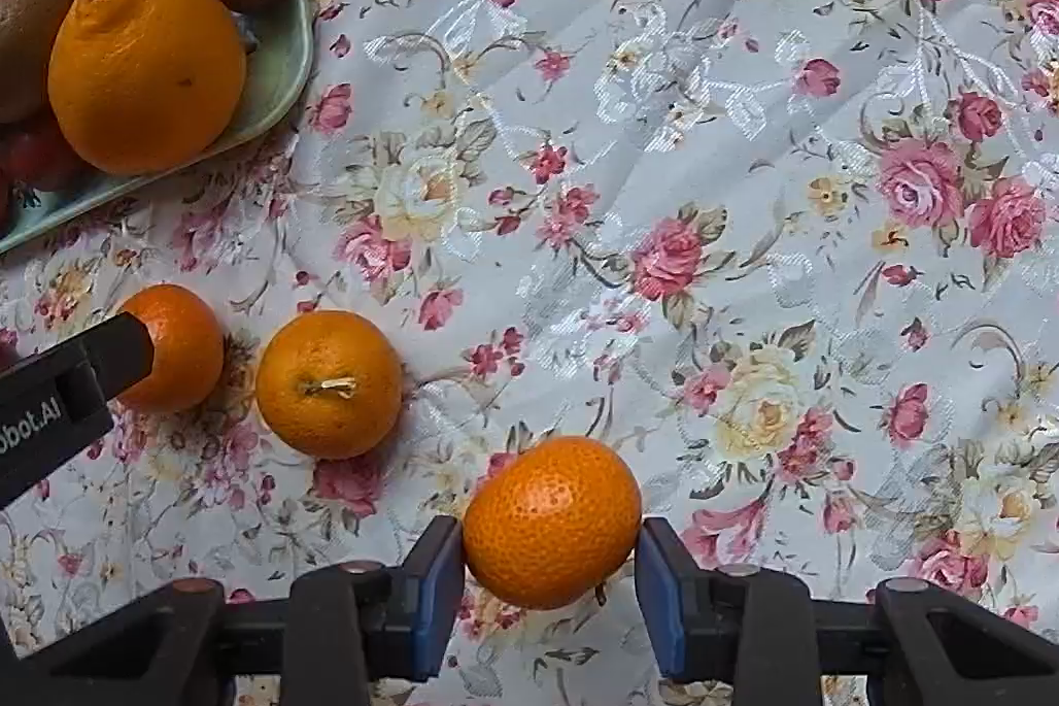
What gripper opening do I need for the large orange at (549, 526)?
33 mm.

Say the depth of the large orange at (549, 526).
124 mm.

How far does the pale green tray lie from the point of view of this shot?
236 mm.

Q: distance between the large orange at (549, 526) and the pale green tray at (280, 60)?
193 mm.

